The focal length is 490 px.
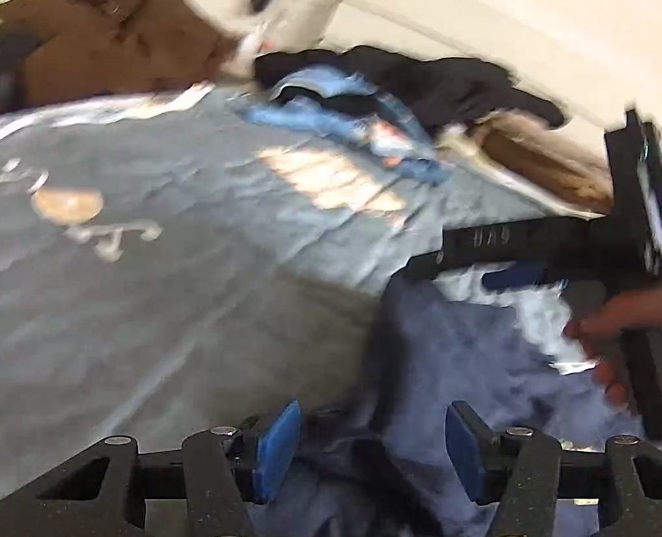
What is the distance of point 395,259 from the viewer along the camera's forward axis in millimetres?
534

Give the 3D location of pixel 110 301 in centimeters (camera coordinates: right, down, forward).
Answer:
(-16.5, 2.3, 33.8)

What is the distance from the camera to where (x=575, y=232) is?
8.96 inches

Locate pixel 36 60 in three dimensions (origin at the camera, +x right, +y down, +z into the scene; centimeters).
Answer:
(-55.8, -39.1, 73.1)

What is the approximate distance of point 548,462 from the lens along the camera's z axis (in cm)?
8.7

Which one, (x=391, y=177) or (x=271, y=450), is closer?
(x=271, y=450)

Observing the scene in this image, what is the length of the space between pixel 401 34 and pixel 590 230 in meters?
1.52

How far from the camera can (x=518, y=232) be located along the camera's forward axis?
245 mm

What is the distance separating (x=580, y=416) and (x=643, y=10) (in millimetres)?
1711

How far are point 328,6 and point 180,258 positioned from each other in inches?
58.54

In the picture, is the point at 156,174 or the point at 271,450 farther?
the point at 156,174

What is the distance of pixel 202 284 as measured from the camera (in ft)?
1.28

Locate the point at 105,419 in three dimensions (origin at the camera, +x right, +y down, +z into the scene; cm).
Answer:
(-13.2, 8.5, 25.1)

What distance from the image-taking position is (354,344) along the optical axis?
0.38m

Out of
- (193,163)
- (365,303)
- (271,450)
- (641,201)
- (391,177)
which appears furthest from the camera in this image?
(391,177)

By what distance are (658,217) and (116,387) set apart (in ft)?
1.04

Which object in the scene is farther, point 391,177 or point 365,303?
point 391,177

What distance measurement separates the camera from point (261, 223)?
0.51 m

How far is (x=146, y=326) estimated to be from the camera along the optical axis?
1.078 feet

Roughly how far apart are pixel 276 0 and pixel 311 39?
22.2 cm

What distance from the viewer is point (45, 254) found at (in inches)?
14.08

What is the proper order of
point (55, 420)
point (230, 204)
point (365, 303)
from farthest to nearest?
point (230, 204) → point (365, 303) → point (55, 420)

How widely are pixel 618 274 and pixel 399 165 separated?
66.9 cm
